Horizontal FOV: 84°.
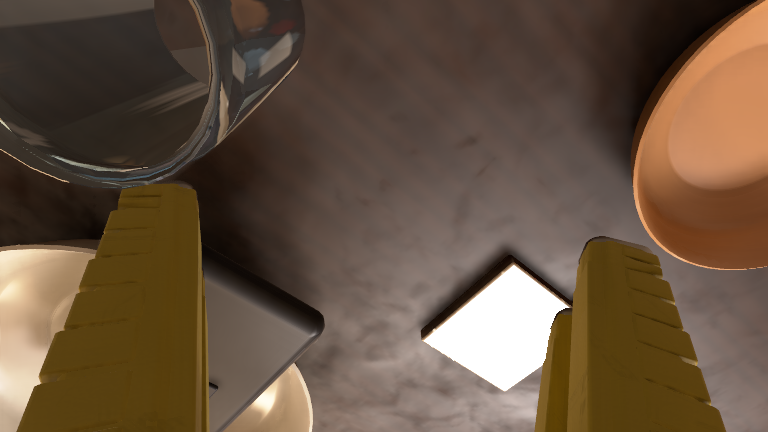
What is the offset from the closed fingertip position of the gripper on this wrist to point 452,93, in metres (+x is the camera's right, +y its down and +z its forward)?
(0.036, -0.083, 0.085)

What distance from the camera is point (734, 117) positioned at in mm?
238

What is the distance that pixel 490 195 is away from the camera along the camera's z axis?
262 millimetres

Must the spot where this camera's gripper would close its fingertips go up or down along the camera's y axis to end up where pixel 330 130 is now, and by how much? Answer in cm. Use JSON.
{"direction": "up", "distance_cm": 6.4}

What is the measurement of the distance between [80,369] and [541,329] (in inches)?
11.44

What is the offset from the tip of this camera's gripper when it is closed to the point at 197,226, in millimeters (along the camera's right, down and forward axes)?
(-50, -13, -34)

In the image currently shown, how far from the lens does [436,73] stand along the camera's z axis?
226mm

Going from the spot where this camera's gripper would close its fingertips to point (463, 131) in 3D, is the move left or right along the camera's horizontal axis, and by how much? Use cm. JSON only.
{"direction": "right", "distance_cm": 4.4}

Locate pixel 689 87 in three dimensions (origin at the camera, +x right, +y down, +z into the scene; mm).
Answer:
(164, -69, 229)

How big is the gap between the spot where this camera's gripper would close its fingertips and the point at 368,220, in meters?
0.12

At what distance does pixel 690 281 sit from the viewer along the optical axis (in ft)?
0.97

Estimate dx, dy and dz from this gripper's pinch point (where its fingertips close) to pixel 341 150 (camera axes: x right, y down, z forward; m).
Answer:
(-0.026, -0.054, 0.100)

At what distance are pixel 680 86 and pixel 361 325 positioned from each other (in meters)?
0.24

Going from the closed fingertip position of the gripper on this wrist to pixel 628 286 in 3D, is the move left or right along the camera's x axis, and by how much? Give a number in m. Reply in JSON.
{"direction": "right", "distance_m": 0.063}

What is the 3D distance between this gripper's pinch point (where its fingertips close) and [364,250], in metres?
0.14

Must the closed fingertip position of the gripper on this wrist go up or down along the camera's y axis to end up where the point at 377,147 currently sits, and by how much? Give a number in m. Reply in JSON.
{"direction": "up", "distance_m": 0.056}

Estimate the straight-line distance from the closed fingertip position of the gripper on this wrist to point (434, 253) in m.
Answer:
0.14

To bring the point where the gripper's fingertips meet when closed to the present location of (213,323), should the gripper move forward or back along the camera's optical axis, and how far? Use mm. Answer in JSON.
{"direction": "forward", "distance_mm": 72}

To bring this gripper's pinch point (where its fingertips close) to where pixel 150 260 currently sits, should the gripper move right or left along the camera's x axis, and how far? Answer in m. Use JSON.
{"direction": "left", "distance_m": 0.053}

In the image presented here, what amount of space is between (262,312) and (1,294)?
199 mm
